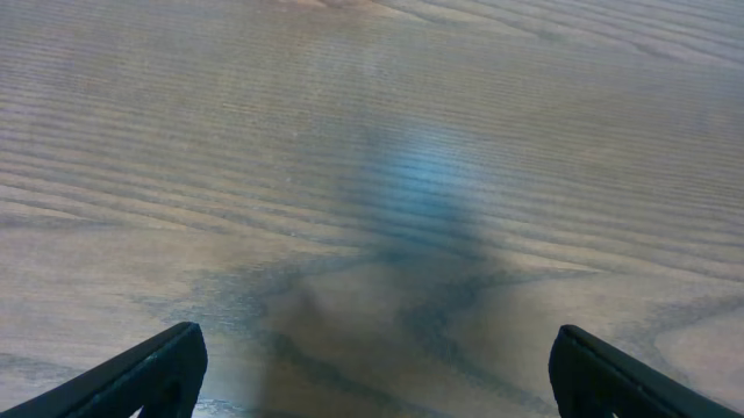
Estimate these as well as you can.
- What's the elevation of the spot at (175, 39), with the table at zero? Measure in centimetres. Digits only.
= 0.0
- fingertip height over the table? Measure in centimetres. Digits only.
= 8.3
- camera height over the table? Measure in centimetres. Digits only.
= 18.3
